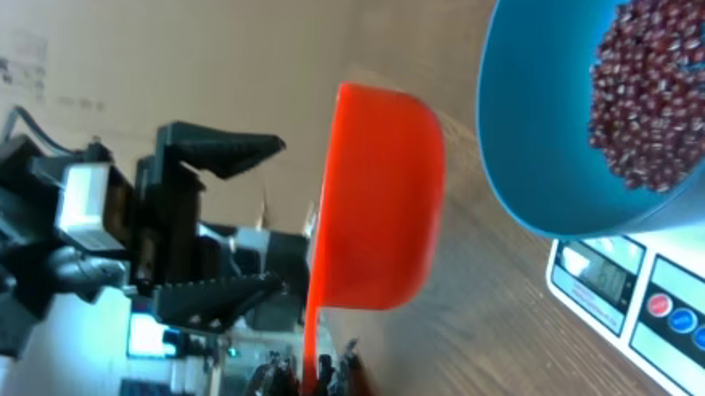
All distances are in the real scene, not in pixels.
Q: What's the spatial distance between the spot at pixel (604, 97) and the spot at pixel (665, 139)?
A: Estimated: 0.047 m.
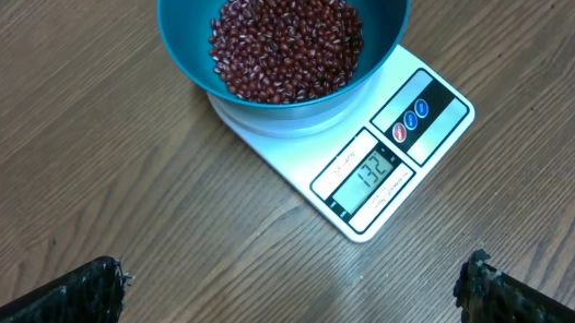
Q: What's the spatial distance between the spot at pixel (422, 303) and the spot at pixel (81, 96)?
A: Estimated: 0.349 m.
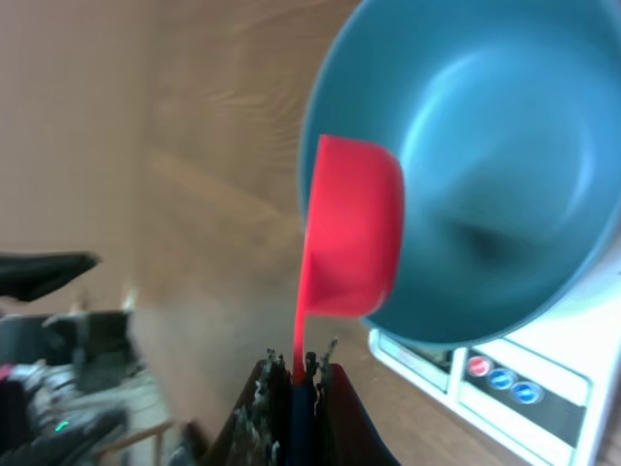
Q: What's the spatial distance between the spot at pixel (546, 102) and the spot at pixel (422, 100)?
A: Estimated: 0.068 m.
